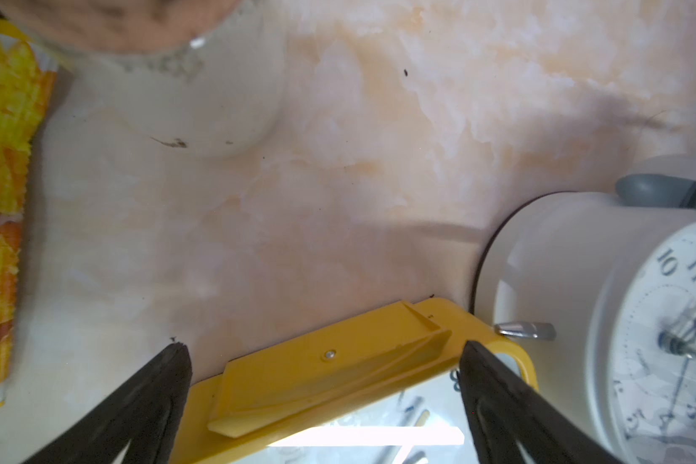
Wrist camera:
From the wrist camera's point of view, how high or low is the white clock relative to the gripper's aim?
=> 0.018 m up
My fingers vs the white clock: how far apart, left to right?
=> 0.110 m to the right
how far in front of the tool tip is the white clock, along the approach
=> 0.022 m
